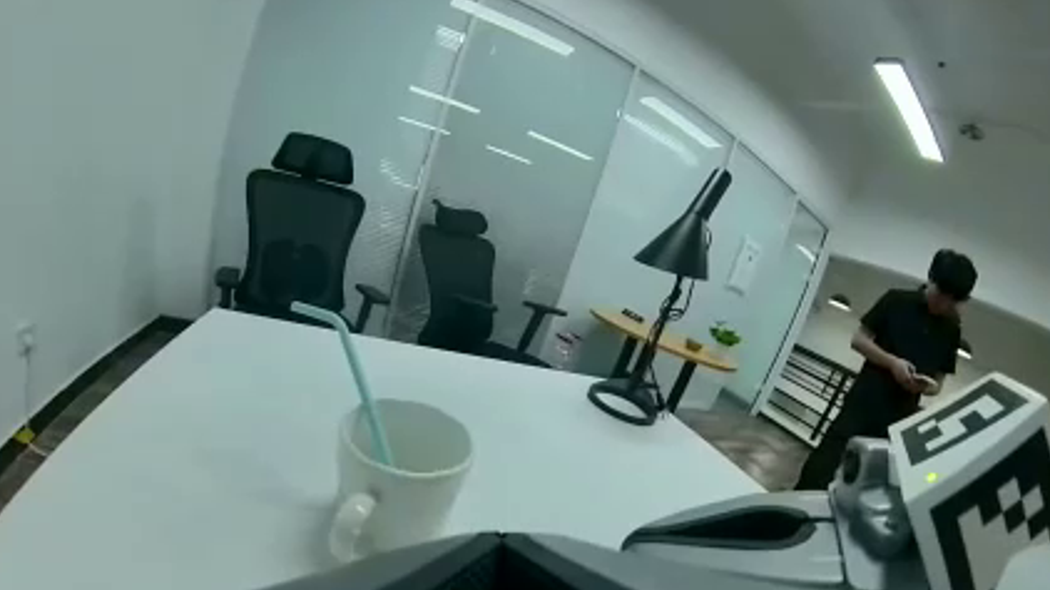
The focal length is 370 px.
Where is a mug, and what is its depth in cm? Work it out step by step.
Pixel: (399, 504)
Endpoints: (339, 476), (458, 487)
Apparent size = √((458 - 339)² + (487 - 476)²) = 120 px
Actual size ≈ 7.8 cm
Distance from the camera = focal length × actual size / apparent size = 370 × 7.8 / 120 = 24.1 cm
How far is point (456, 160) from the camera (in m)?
1.95
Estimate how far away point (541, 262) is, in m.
2.27
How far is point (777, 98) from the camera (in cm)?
232.0
